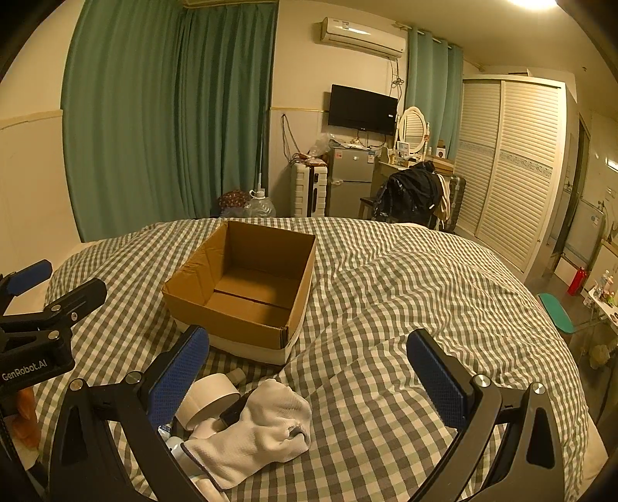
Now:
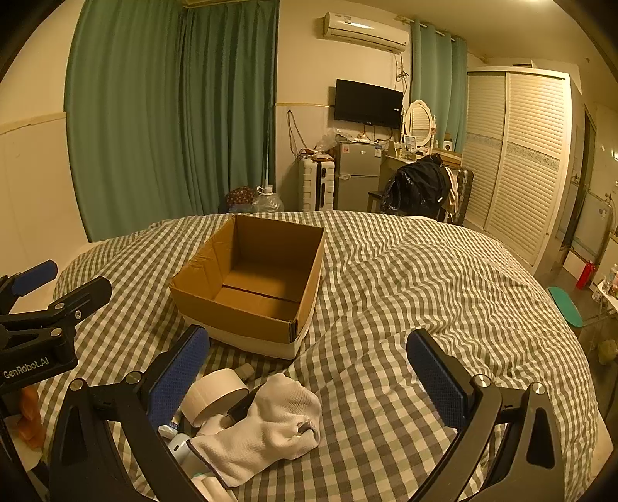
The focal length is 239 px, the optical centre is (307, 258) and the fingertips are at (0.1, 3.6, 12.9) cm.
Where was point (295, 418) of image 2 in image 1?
[286, 422]
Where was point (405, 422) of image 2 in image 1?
[394, 427]
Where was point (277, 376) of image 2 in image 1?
[268, 381]
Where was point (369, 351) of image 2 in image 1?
[358, 358]
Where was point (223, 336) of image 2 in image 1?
[214, 341]
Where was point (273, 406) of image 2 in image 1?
[265, 411]
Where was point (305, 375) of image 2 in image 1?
[295, 381]
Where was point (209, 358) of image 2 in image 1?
[204, 362]
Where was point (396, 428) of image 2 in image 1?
[385, 433]
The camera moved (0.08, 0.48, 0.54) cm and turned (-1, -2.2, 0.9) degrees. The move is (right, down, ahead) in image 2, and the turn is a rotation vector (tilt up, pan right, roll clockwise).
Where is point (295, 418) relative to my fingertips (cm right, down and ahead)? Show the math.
Match in image 1: (286, 422)
Lens distortion: too large to triangulate
Depth by eye ≈ 16.9 cm
Right of the camera ≈ -1.0 cm
Down from the camera ≈ 13.5 cm
Offset = (right, down, depth) − fingertips = (-1.0, 13.5, 16.9) − (0.1, 3.6, 12.9) = (-1.1, 9.9, 4.0) cm
Would the fingertips close on that exact spot? no
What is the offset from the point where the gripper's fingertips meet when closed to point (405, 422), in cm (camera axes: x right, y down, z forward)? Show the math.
Match in image 1: (394, 427)
Lens distortion: too large to triangulate
Depth by eye ≈ 15.4 cm
Right of the camera ≈ 8.3 cm
Down from the camera ≈ 13.8 cm
Offset = (right, down, depth) − fingertips = (8.3, 13.8, 15.4) − (0.1, 3.6, 12.9) = (8.2, 10.2, 2.5) cm
Would the fingertips close on that exact spot? no
